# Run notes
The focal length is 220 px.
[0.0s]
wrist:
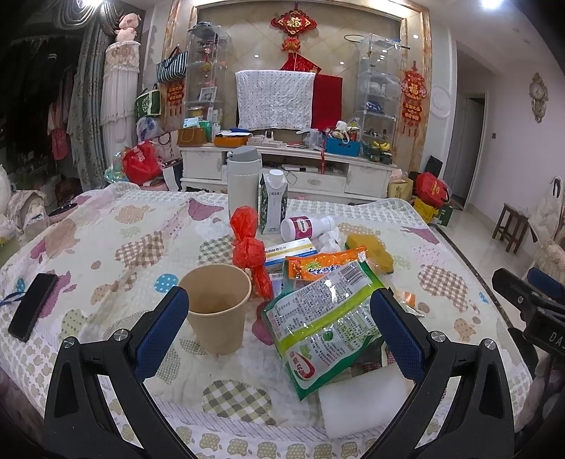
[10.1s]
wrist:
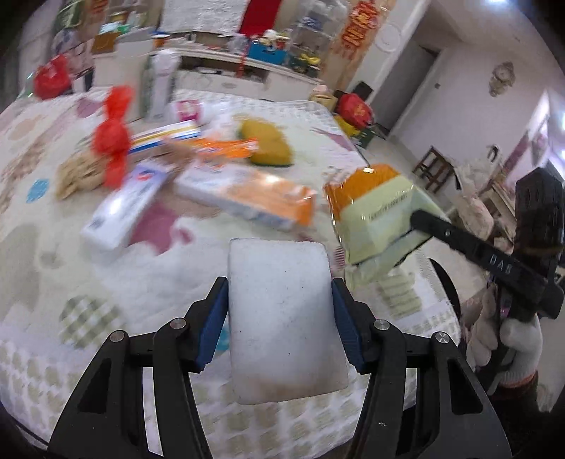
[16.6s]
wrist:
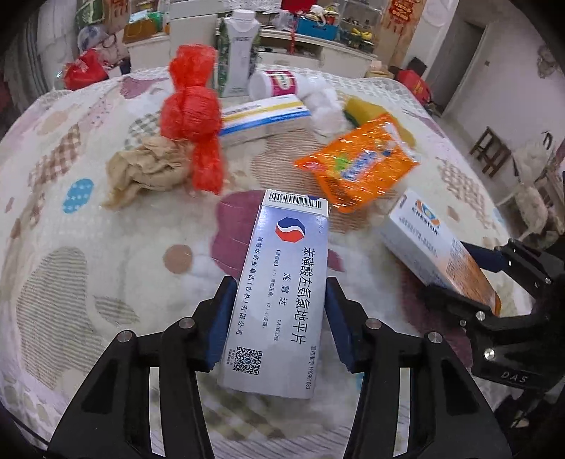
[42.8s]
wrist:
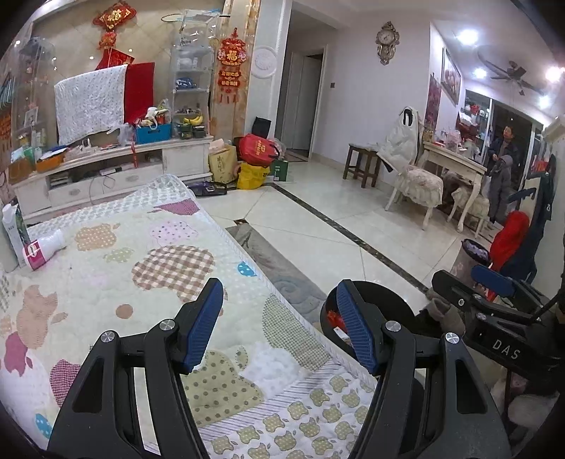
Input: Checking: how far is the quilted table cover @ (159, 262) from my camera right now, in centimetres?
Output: 30.4
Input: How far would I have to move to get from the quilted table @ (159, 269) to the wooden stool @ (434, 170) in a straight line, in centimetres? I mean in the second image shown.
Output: 313.2
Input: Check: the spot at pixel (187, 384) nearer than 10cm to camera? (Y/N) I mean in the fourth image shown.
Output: N
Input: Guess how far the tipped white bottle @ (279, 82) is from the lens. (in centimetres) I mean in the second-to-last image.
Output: 21.9
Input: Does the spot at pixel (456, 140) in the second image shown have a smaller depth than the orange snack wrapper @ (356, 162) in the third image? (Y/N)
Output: N
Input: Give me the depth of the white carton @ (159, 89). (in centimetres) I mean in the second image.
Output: 25.7
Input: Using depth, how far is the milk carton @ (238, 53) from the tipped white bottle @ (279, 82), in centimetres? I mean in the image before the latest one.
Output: 6.9
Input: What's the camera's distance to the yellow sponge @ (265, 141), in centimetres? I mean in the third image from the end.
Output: 29.5
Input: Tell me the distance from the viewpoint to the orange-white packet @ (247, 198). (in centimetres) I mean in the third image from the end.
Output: 22.5
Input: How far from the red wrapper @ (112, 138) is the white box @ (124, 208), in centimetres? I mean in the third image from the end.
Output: 8.7
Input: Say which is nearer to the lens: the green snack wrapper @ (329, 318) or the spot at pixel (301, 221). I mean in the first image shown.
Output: green snack wrapper @ (329, 318)
